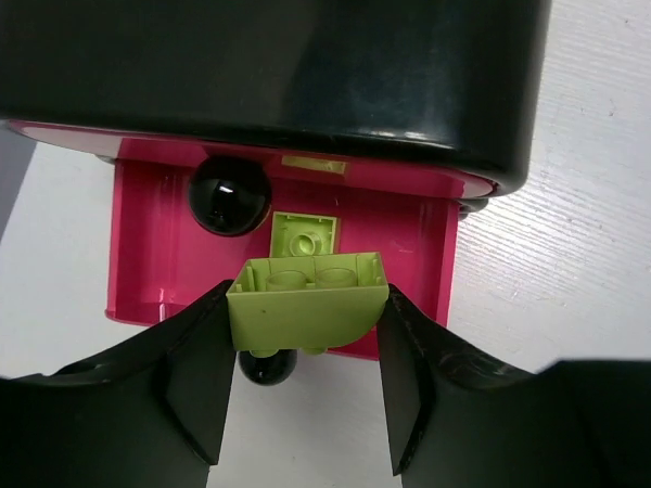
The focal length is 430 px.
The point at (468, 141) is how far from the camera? Its depth is about 4.4 inches.
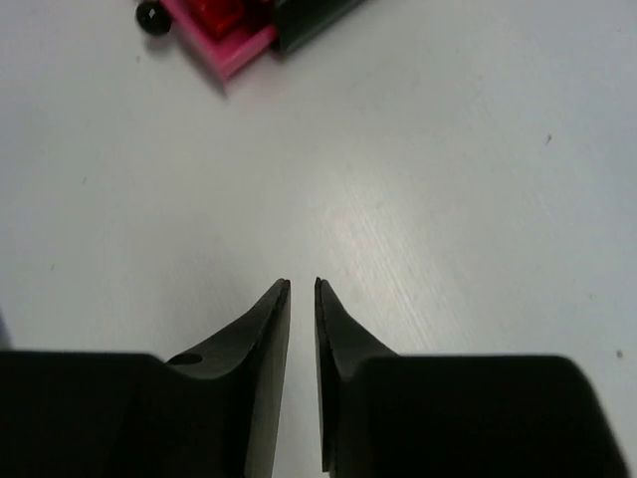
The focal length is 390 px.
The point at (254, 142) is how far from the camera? Its depth is about 14.6 inches.
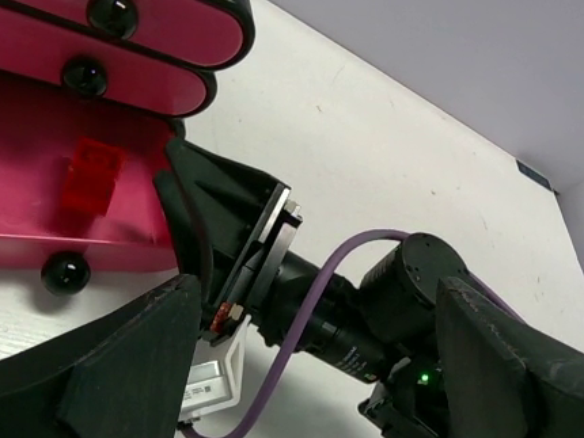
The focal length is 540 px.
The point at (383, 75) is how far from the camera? Its depth is about 33.2 inches.
